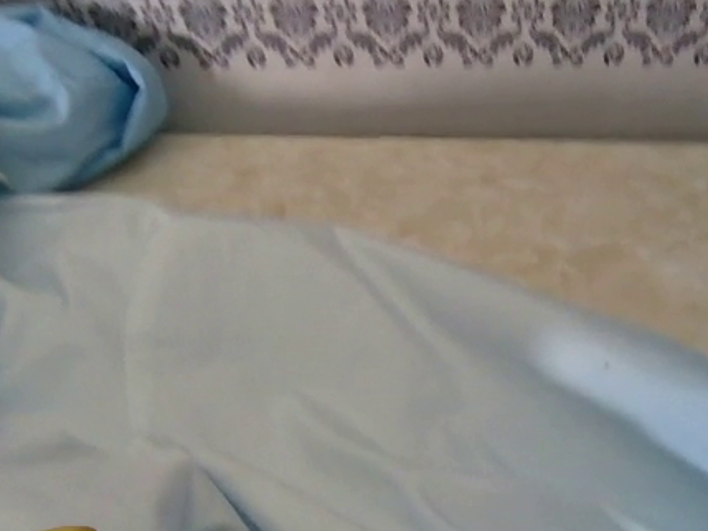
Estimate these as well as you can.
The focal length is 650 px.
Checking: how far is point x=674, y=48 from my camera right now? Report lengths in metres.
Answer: 0.420
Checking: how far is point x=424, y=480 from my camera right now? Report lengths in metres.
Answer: 0.217
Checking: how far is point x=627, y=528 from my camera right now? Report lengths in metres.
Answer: 0.204
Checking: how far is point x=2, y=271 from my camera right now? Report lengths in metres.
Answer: 0.320
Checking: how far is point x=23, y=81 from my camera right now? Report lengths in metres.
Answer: 0.396
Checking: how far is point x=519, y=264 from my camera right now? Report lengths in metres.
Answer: 0.345
